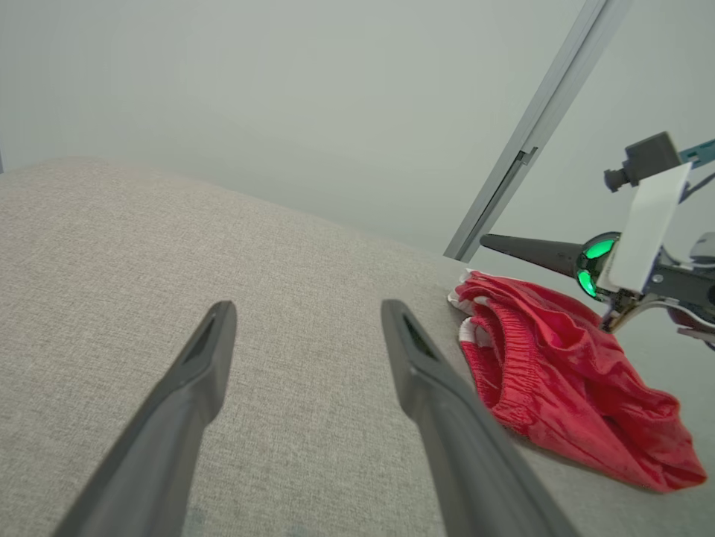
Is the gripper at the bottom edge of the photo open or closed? The gripper is open, with a clear gap between its two fingers.
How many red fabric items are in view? There is one red fabric item in view.
How far back from the lens is the spot at (555,374)? (in cm) Leave out the unit. 24.2
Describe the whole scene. A gripper's two grey fingers reach over a speckled, light grey-beige surface with pale walls behind it. On the right lies a crumpled red fabric item with white trim and a gathered band. Above it, another robotic arm with a dark pointed finger and a glowing green light reaches in from the right.
